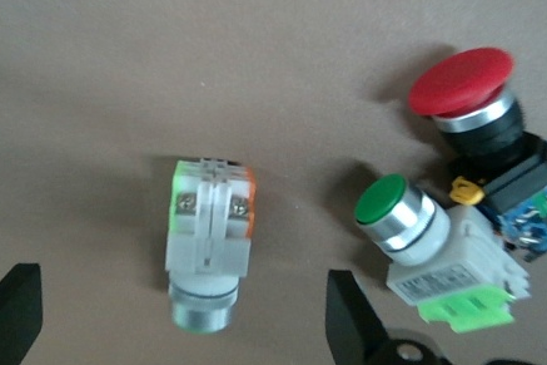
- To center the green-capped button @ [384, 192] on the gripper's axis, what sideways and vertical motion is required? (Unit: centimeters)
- Right: 7.5 cm / up: 3.0 cm
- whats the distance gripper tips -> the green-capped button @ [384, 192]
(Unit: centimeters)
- Approx. 8.4 cm
